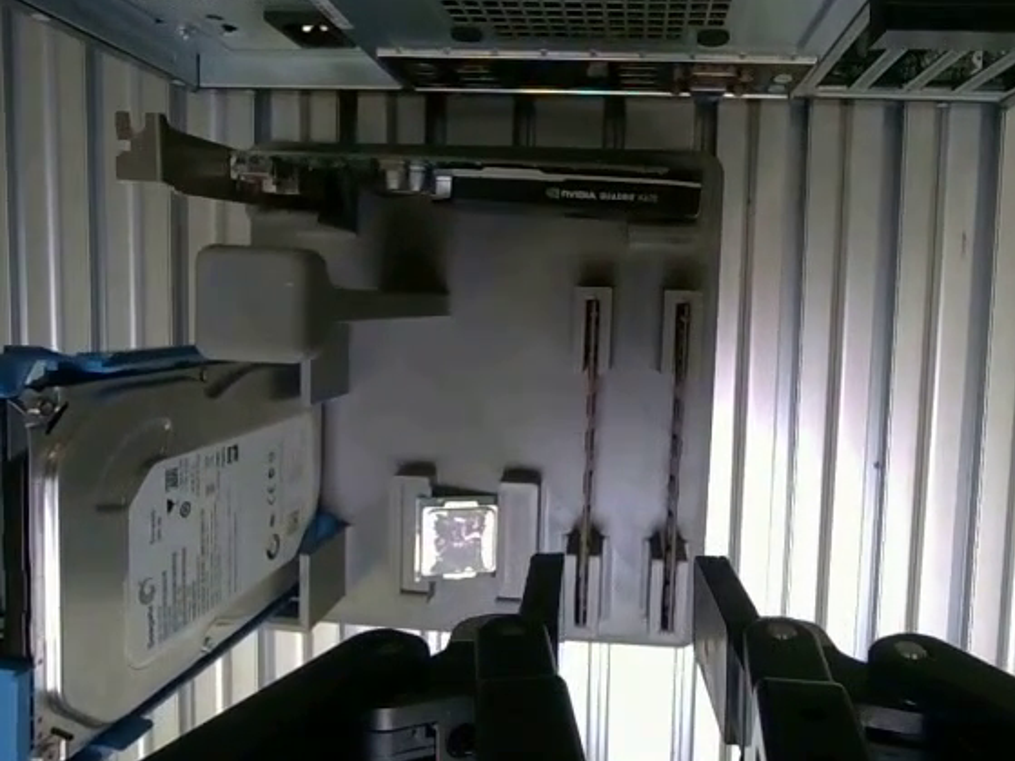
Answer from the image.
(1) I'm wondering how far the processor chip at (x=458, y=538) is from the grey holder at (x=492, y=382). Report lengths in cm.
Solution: 6.9 cm
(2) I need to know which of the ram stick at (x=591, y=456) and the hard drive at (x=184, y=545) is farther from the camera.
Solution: the ram stick
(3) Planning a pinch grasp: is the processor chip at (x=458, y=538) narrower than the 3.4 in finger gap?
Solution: yes
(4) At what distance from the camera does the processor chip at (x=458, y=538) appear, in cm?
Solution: 31.1 cm
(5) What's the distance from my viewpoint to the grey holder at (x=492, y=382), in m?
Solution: 0.312 m
